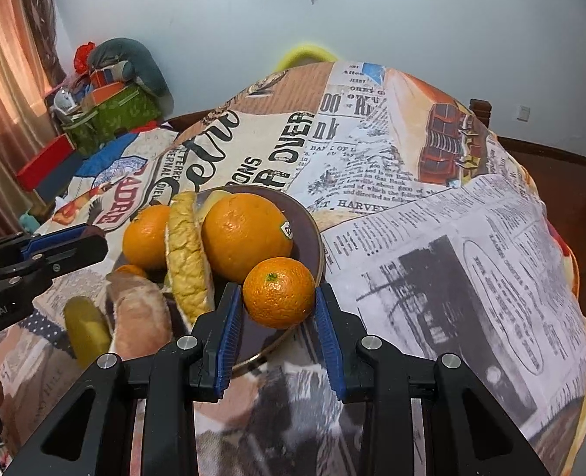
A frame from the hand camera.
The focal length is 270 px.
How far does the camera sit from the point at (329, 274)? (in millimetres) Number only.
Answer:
199
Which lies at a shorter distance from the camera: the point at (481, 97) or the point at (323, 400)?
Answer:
point at (323, 400)
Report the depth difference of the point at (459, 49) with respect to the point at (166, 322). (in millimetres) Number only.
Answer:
726
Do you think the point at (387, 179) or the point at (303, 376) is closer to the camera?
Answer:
point at (303, 376)
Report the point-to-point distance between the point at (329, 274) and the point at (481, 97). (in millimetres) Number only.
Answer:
1509
